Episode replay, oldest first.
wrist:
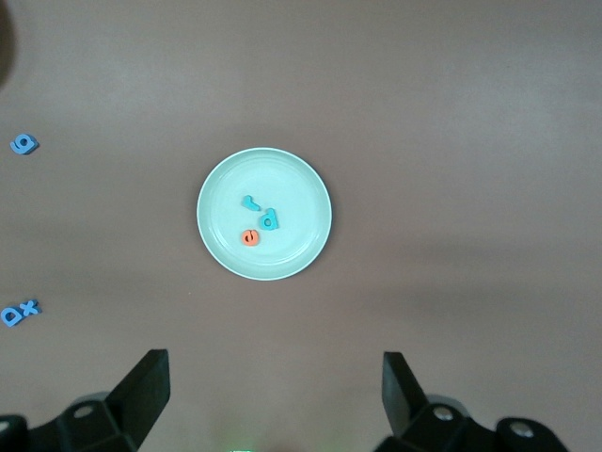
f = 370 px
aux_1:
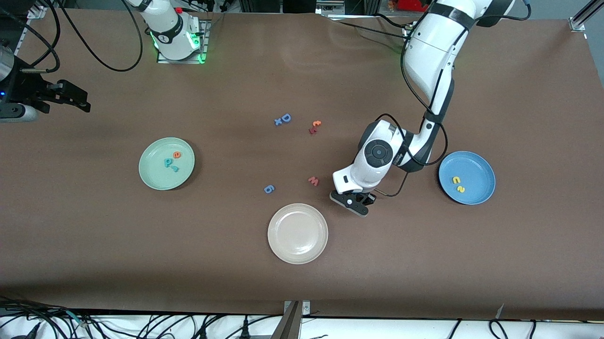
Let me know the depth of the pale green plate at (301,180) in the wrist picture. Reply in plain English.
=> It's about 54.3 centimeters away.
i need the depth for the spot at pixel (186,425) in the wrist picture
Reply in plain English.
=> It's about 64.1 centimeters away.
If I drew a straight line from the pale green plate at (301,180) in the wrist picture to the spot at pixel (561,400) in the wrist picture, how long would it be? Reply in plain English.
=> Just about 58.2 centimeters.
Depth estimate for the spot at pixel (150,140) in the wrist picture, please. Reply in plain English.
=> It's about 54.2 centimeters away.
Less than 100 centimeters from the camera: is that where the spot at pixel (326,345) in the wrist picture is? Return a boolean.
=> true
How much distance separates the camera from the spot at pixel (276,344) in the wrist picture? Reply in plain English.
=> That's 60.7 centimeters.
